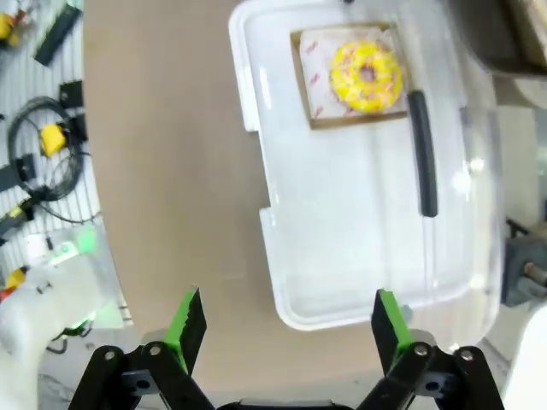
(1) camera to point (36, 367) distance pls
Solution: around 325 millimetres
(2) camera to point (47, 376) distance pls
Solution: around 1484 millimetres
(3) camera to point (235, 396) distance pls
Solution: around 488 millimetres
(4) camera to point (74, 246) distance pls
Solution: around 562 millimetres
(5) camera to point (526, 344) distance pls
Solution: around 490 millimetres
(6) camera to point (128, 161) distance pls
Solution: around 405 millimetres
